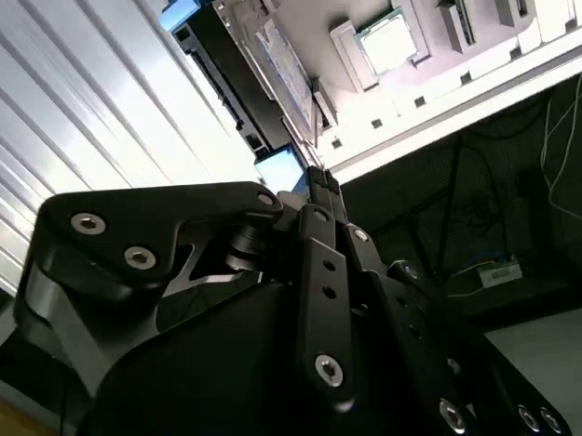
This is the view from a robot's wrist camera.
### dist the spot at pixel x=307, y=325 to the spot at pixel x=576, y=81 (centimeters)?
about 139.6 centimeters

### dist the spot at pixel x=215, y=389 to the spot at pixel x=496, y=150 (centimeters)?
about 136.1 centimeters

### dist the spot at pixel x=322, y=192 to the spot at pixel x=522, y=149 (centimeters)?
about 131.5 centimeters

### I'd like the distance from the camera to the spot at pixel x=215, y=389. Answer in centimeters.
about 6.1 centimeters

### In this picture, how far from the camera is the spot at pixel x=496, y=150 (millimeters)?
about 1206 millimeters

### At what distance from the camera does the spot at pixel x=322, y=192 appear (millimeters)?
about 148 millimeters

